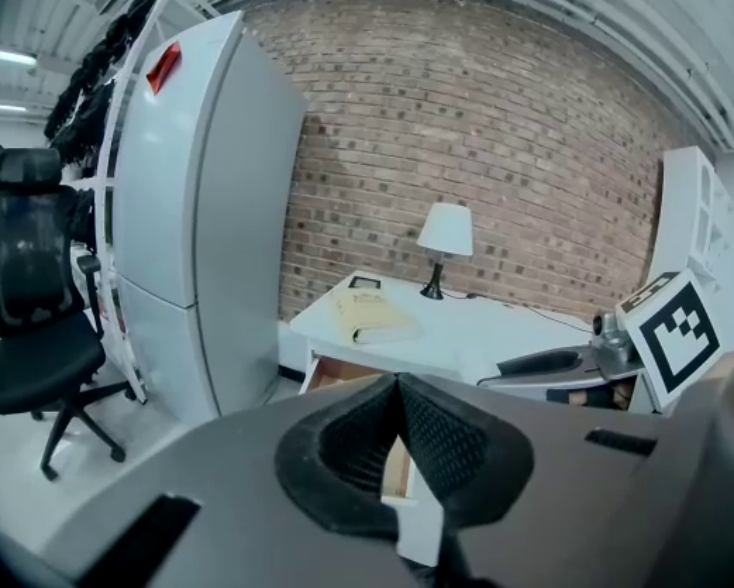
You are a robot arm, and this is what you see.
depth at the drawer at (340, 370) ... 63 cm
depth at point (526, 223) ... 82 cm
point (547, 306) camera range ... 92 cm
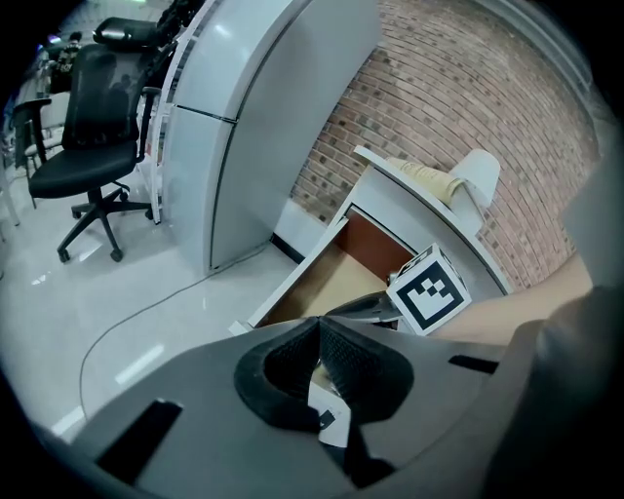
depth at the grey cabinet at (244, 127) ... 34 cm
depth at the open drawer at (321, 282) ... 34 cm
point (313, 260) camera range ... 26 cm
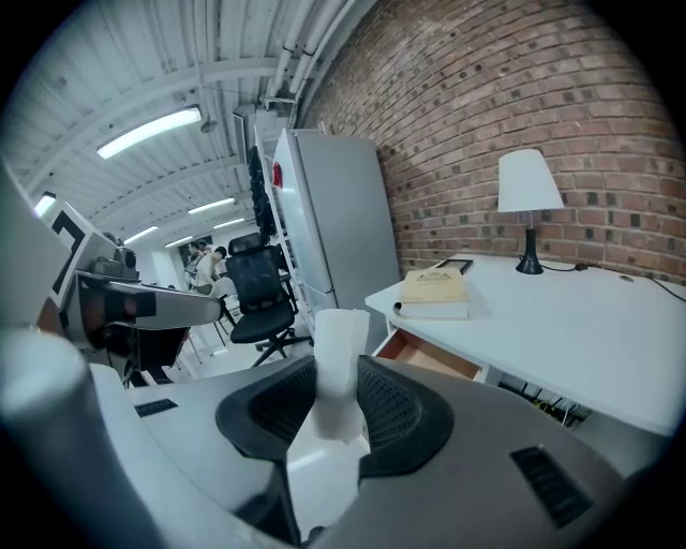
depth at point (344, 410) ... 10 cm
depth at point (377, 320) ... 104 cm
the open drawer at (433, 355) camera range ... 45 cm
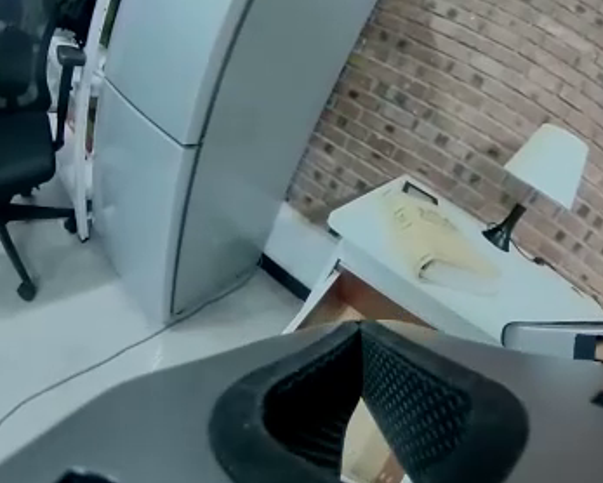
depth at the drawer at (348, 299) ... 58 cm
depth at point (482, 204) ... 76 cm
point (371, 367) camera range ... 10 cm
